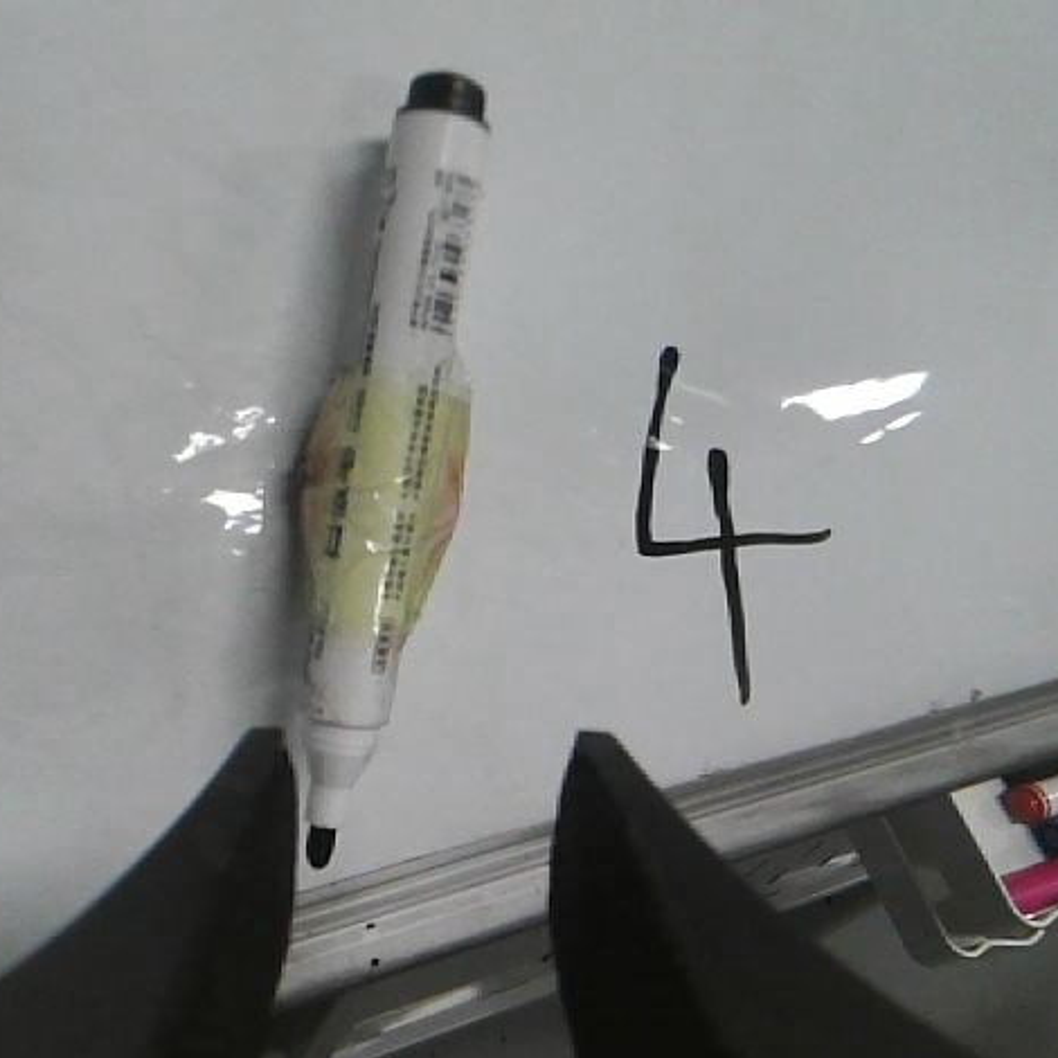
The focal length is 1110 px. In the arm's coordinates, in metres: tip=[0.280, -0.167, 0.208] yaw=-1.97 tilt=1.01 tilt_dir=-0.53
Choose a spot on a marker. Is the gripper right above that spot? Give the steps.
Marker: pixel (386, 449)
Spot straight below the gripper: (280, 1032)
Gap right in the picture ≈ -0.002 m
Gap up in the picture ≈ 0.069 m
Picture right, in the arm's axes = (cos(yaw), sin(yaw)) = (cos(-1.97), sin(-1.97)) = (-0.389, -0.921)
Picture up, in the arm's axes = (-sin(yaw), cos(yaw)) = (0.921, -0.389)
Move = gap right * picture right + gap up * picture up = -0.002 * (-0.389, -0.921) + 0.069 * (0.921, -0.389) = (0.064, -0.025) m
Goal = tip + move = (0.280, -0.167) + (0.064, -0.025) = (0.344, -0.192) m
Length of the move = sqrt(0.064^2 + (-0.025)^2) = 0.069 m
Lined up (within 0.02 m)? 0.069 >= 0.02, so no
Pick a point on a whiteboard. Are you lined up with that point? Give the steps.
Whiteboard: pixel (41, 248)
Spot straight below the gripper: (280, 1032)
Gap right in the picture ≈ -0.059 m
Gap up in the picture ≈ 0.091 m
Picture right, in the arm's axes = (cos(yaw), sin(yaw)) = (cos(-1.97), sin(-1.97)) = (-0.389, -0.921)
Picture up, in the arm's axes = (-sin(yaw), cos(yaw)) = (0.921, -0.389)
Move = gap right * picture right + gap up * picture up = -0.059 * (-0.389, -0.921) + 0.091 * (0.921, -0.389) = (0.107, 0.019) m
Goal = tip + move = (0.280, -0.167) + (0.107, 0.019) = (0.387, -0.148) m
Length of the move = sqrt(0.107^2 + 0.019^2) = 0.109 m
Lined up (within 0.02 m)? 0.109 >= 0.02, so no
